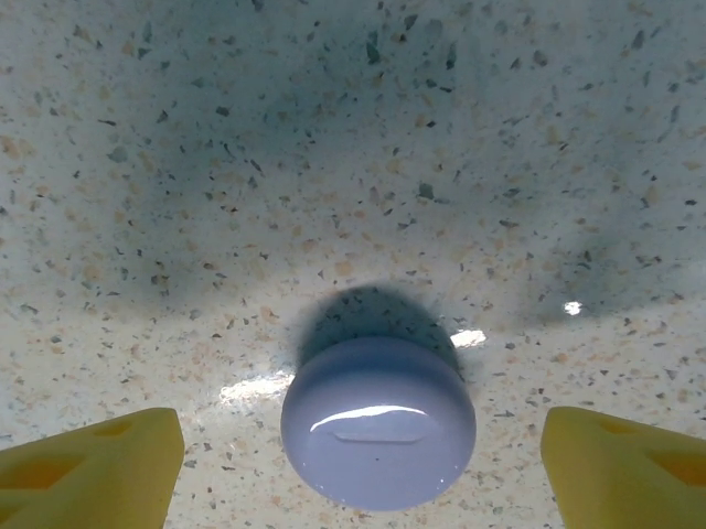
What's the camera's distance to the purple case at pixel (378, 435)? 10.0 cm
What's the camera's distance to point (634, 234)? 10.0 cm
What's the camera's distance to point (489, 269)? 10.6 cm
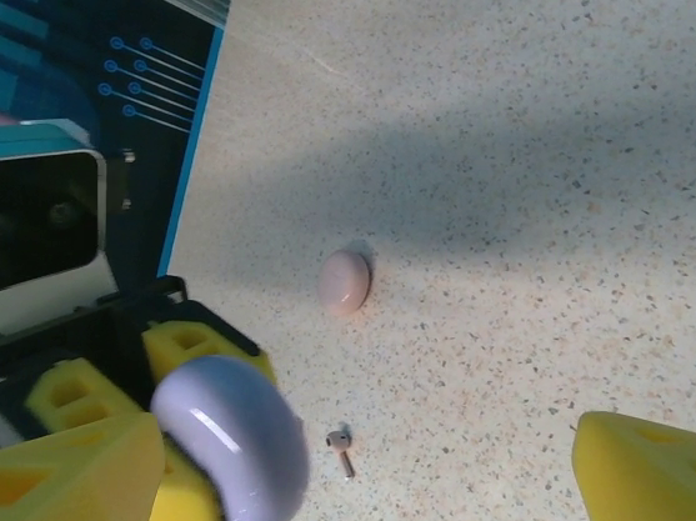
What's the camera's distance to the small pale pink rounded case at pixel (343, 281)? 35.4 cm
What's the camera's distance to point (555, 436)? 22.9 cm
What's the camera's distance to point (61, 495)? 6.6 cm
